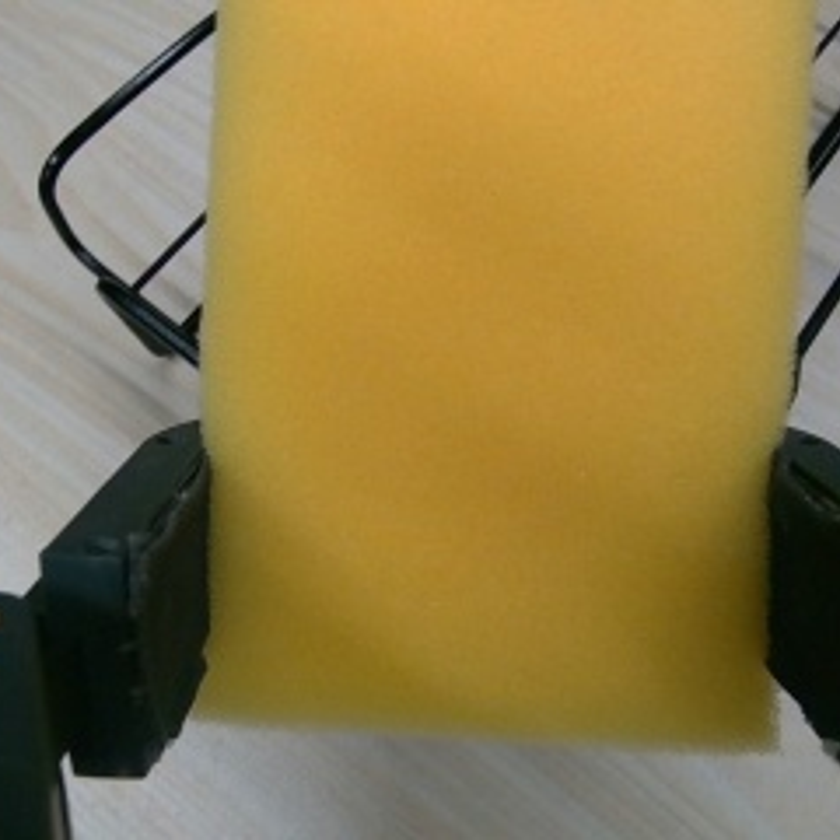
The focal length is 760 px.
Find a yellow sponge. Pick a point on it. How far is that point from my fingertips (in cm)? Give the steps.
Where the fingertips would meet: pixel (467, 478), depth ~ 11.2 cm
Yellow sponge: pixel (505, 201), depth ~ 8.7 cm
Ahead = object depth - fingertip depth = 8.7 - 11.2 = -2.5 cm
Right of the fingertips ~ 0.2 cm
Down from the fingertips ~ -3.4 cm
Total distance = sqrt(ahead**2 + right**2 + down**2) = sqrt((-2.5)**2 + 0.2**2 + (-3.4)**2) = 4.2 cm
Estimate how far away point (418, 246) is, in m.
0.088
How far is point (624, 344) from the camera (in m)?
0.088
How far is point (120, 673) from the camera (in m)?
0.069
